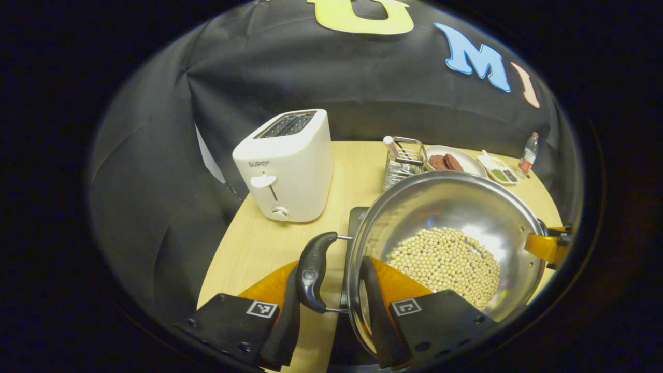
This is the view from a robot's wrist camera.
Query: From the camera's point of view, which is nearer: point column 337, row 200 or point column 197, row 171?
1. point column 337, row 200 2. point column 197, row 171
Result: 1. point column 337, row 200
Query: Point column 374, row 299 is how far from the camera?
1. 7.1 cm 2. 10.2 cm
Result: 1. 7.1 cm
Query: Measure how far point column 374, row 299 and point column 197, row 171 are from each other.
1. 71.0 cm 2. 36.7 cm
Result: 1. 71.0 cm
